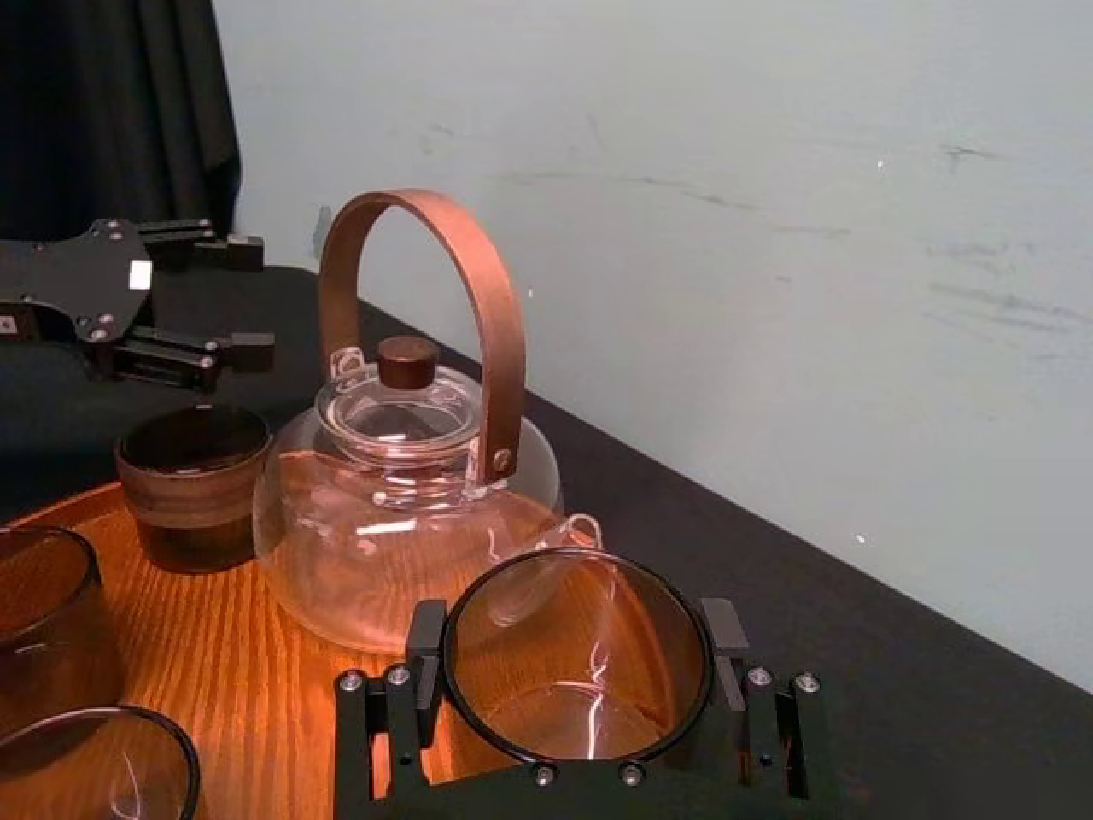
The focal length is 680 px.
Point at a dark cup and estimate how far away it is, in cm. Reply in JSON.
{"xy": [183, 525], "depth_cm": 30.7}
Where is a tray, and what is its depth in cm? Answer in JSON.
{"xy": [214, 656], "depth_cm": 28.1}
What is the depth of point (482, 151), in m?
0.54
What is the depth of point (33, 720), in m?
0.23
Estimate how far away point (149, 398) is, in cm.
48.7
